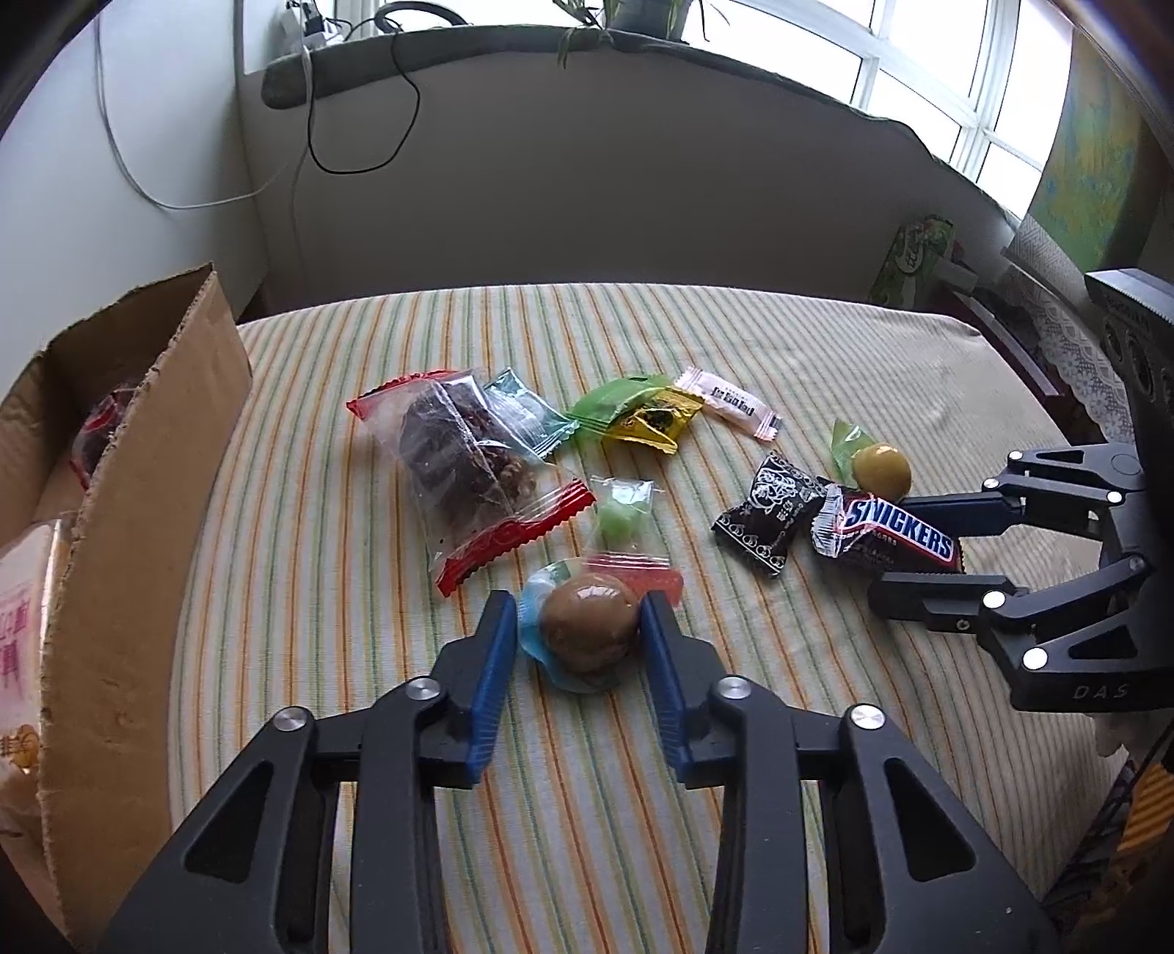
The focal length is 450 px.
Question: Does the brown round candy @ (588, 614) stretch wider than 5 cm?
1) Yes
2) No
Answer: 2)

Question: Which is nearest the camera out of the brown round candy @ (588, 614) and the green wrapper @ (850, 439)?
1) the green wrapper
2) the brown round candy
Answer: 2)

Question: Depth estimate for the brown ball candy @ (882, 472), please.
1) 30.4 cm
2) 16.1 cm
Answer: 2)

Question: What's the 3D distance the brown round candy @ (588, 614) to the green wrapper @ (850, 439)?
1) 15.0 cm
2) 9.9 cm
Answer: 1)

